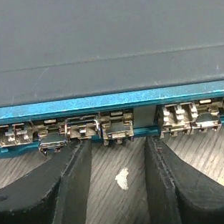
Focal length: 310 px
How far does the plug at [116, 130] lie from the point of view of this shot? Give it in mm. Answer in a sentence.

Measured from the camera, the plug at [116, 130] is 132 mm away.

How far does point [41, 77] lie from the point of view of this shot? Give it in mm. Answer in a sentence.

Measured from the camera, point [41, 77] is 124 mm away.

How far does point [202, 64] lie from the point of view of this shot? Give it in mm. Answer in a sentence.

Measured from the camera, point [202, 64] is 125 mm away.

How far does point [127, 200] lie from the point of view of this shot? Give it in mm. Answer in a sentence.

Measured from the camera, point [127, 200] is 142 mm away.

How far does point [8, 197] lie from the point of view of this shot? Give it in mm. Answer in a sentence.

Measured from the camera, point [8, 197] is 75 mm away.

